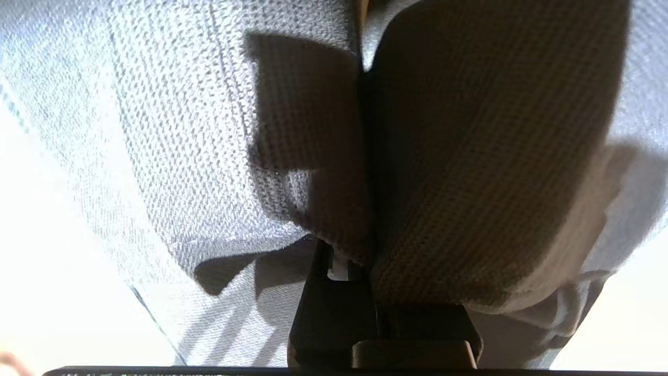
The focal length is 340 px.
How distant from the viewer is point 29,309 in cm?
25.8

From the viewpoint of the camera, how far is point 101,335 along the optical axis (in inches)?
10.02

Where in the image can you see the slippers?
(182,131)

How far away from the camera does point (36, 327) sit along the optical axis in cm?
26.7

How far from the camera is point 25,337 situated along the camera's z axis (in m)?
0.28

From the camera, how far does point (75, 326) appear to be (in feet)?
0.85

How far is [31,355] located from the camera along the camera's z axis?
288 millimetres
